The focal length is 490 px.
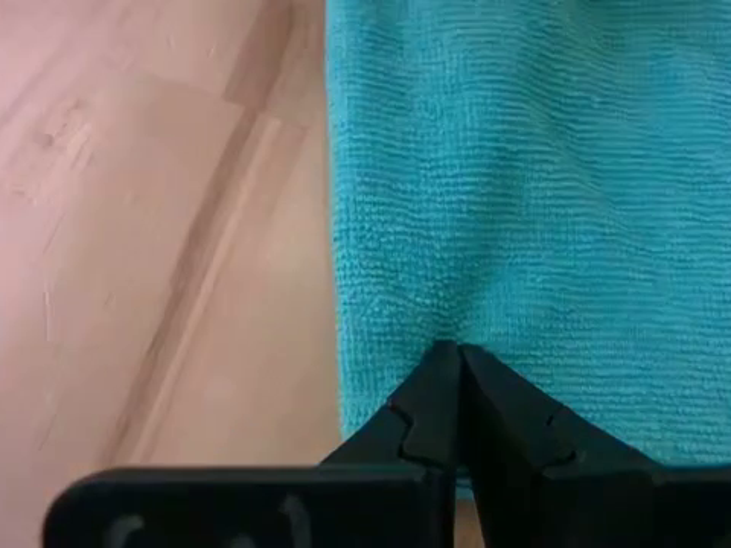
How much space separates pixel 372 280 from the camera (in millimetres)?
101

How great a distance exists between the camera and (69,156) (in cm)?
11.5

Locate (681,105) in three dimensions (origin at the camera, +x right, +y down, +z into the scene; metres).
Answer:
(0.079, -0.042, 0.116)

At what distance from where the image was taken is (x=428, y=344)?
0.101 meters

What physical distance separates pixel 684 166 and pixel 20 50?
0.157 meters

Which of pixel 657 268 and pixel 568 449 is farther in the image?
pixel 657 268

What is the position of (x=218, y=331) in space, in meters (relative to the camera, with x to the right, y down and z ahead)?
(-0.031, 0.012, 0.108)

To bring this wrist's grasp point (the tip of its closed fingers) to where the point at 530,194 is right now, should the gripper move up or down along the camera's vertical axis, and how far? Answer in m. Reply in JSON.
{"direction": "up", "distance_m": 0.038}

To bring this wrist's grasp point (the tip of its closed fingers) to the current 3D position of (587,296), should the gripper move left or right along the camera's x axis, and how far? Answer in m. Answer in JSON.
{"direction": "right", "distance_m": 0.028}

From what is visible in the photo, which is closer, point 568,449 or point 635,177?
point 568,449

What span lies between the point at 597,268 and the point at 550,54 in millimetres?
53

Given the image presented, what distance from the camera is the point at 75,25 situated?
4.78 inches

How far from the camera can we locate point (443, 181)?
0.348ft

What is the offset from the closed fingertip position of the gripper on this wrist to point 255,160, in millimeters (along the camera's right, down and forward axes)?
(-46, -46, 8)

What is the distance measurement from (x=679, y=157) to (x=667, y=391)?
56 mm

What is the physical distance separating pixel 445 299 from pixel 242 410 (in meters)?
0.048

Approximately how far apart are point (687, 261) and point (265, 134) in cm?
10.2

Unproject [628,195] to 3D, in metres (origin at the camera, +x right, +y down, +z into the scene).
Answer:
(0.062, -0.019, 0.111)

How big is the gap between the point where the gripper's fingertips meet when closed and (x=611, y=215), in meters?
0.050

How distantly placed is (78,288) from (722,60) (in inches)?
6.44

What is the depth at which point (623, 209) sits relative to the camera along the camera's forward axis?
11.0 centimetres

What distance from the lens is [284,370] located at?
4.21 inches

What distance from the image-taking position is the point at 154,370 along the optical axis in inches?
4.19

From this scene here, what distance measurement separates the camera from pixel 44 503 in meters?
0.101
